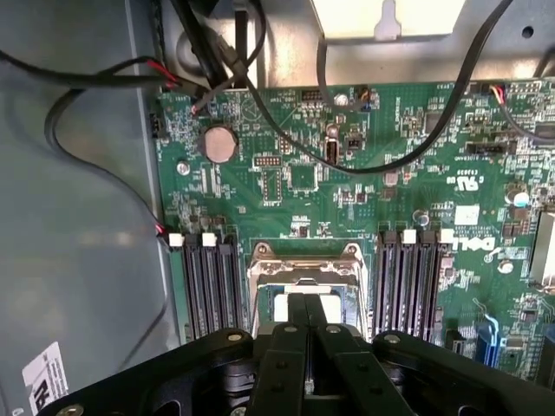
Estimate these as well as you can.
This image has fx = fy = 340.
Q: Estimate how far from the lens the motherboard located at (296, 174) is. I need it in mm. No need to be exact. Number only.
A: 203
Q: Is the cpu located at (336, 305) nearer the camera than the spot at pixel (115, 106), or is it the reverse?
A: spot at pixel (115, 106)
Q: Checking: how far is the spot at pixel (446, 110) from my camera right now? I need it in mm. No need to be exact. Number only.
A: 173
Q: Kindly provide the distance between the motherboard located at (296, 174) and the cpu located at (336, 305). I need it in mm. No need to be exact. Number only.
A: 87
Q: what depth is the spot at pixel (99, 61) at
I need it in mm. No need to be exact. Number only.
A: 156
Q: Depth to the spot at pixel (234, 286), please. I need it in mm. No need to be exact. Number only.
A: 224
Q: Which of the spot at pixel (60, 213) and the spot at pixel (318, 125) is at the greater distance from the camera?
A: spot at pixel (318, 125)
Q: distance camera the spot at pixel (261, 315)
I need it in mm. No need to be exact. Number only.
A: 229
